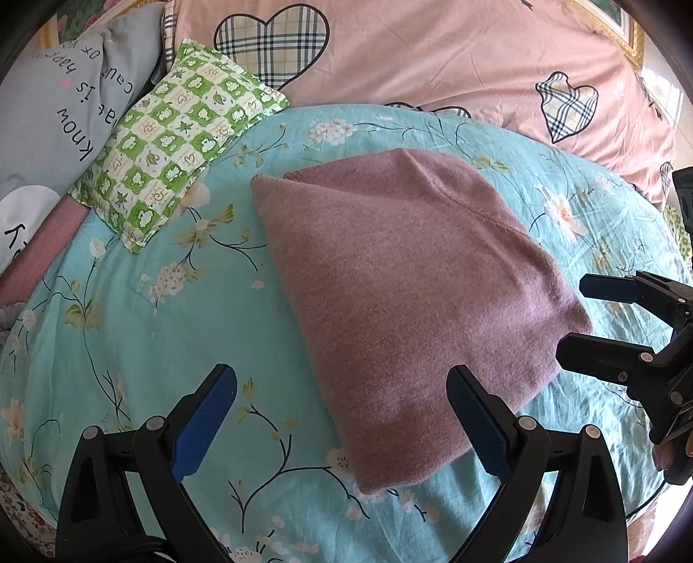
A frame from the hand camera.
**Question:** I need to know: is the spot at (518, 235) over 30 centimetres from the camera?
**Answer:** No.

**Question:** What's the depth of the spot at (401, 494) in this frame? Answer in cm.
**Answer:** 14.6 centimetres.

**Question:** Need to know how much deeper the spot at (525, 121) is than the spot at (292, 257). Answer in cm.
**Answer:** 16.0 centimetres.

**Question:** By how much does the camera's distance to the spot at (193, 187) exceed its distance to the spot at (429, 169)? Answer in cm.
**Answer:** 5.8 centimetres.

**Question:** Depth to the spot at (166, 99), please. Answer in cm.
**Answer:** 26.6 centimetres.

